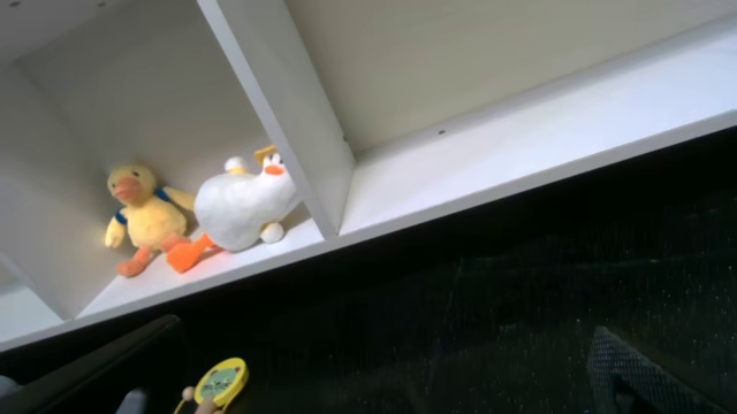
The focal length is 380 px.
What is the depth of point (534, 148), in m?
0.32
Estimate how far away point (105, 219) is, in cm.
47.2
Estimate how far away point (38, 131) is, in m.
0.42
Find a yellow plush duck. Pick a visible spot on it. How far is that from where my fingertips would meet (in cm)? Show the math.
Where the fingertips would meet: at (367, 326), depth ≈ 9.9 cm
Yellow plush duck: at (150, 214), depth ≈ 44.6 cm
Ahead = object depth − fingertip depth = 44.6 − 9.9 = 34.7 cm
Right of the fingertips ≈ -25.7 cm
Down from the fingertips ≈ -2.6 cm
Straight-line distance = √(ahead² + right² + down²) = √(34.7² + (-25.7)² + (-2.6)²) = 43.3 cm
